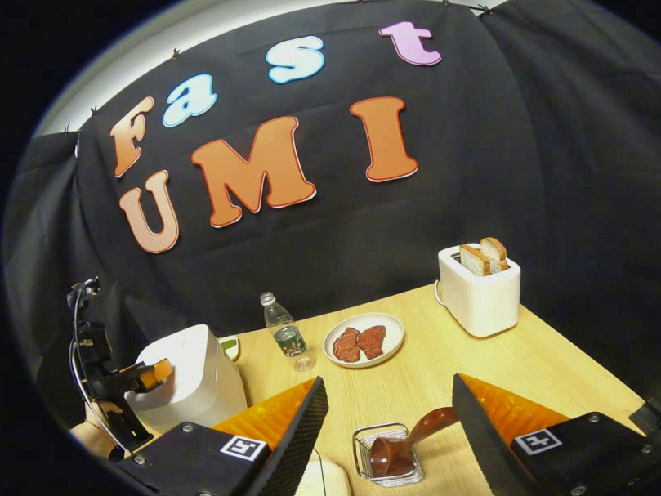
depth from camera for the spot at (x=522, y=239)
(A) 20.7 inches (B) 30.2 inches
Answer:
(B)
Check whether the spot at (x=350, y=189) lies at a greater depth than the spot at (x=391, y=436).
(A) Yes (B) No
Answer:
(A)
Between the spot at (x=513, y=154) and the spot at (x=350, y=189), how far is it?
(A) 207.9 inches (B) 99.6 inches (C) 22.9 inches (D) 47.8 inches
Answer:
(C)
